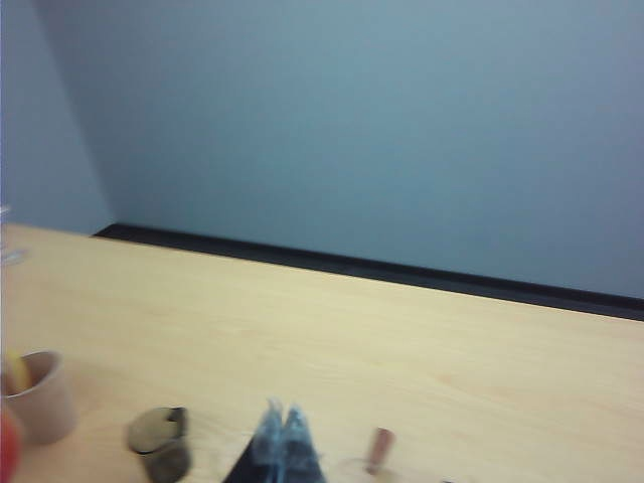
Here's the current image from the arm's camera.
When you look at this photo, can you tell me which of the two, the surface at (434, 439) or the surface at (559, 275), is positioned farther away from the camera that took it? Answer in JSON. Answer: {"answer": "surface at (559, 275)"}
Which is at less depth: the surface at (55, 54) or the surface at (392, 369)? Answer in JSON. Answer: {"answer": "surface at (392, 369)"}
What's the depth to the surface at (626, 263)? Report lengths in m. Answer in JSON. Answer: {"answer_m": 1.70}
Camera-to-surface at (618, 400) range? Report lengths in m. Answer in JSON. Answer: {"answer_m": 0.54}
